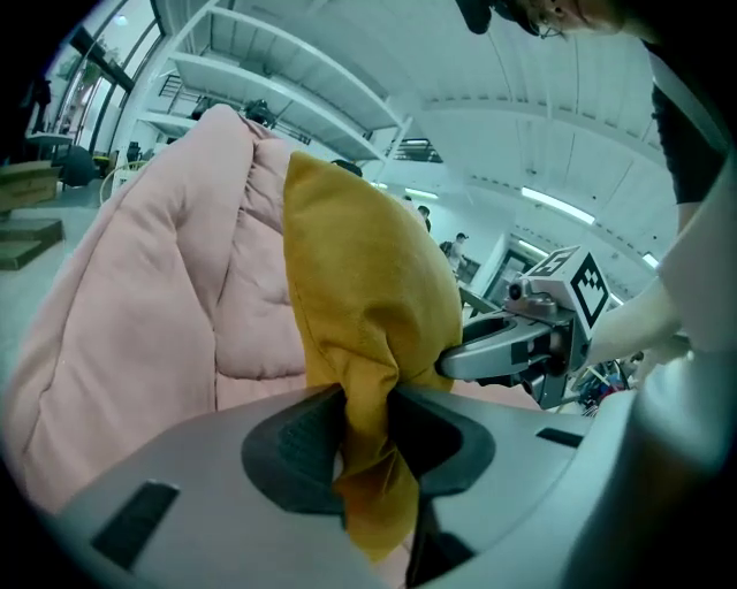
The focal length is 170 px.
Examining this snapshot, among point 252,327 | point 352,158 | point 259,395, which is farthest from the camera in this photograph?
point 352,158

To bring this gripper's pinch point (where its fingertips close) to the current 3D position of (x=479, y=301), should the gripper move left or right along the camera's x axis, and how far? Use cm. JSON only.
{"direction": "right", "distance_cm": 70.3}

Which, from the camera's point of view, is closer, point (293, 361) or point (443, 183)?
point (293, 361)

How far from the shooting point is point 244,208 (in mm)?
266

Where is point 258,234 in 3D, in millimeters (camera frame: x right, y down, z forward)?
(-209, -116, 287)

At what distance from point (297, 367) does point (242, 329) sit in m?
0.123

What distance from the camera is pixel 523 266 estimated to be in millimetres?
4493

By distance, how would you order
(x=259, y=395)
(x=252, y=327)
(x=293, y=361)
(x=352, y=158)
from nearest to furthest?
(x=259, y=395) < (x=252, y=327) < (x=293, y=361) < (x=352, y=158)

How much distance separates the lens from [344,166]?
4.275 ft

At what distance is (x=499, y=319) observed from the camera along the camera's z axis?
0.164 m

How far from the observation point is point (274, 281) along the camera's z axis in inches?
12.03

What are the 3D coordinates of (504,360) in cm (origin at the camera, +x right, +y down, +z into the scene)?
(10.3, 5.0, 10.7)

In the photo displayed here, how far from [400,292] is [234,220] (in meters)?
0.314

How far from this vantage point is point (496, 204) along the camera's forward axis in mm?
3383

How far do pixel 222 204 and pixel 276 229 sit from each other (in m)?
0.122

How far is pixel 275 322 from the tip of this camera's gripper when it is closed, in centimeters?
26.0

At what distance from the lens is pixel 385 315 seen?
0.098m

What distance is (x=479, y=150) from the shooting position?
2170 mm

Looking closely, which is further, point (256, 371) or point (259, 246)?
point (259, 246)

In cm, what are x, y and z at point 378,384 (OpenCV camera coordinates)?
(0.5, 5.2, 9.4)

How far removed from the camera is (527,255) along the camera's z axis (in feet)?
14.364

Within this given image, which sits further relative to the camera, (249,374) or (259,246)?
(259,246)

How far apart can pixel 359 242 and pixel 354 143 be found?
1797mm

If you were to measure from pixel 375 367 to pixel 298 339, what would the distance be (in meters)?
0.267

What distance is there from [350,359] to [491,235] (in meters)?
5.019

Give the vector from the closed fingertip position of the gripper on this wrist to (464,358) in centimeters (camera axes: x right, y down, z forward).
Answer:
(6.2, -0.7, 0.4)

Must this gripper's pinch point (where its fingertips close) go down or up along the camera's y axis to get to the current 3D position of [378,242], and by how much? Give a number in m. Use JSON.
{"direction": "up", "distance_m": 0.084}
